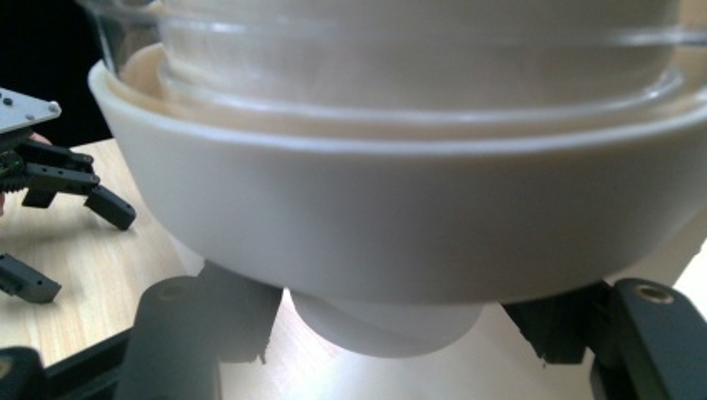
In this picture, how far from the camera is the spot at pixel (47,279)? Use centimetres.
23.8 centimetres, roughly.

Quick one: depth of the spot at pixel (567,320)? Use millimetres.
I'd estimate 71 millimetres.

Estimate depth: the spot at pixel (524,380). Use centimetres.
I'd estimate 20.9 centimetres.

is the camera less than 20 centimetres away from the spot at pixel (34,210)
no

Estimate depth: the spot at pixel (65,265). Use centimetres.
28.0 centimetres, roughly.

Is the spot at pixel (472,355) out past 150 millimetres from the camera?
yes

